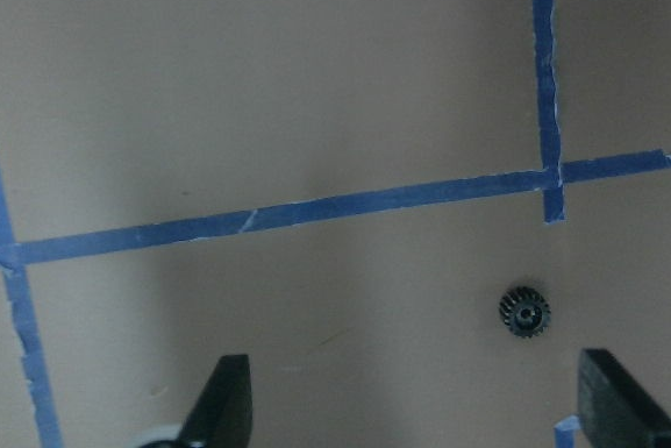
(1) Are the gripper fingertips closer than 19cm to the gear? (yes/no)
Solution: yes
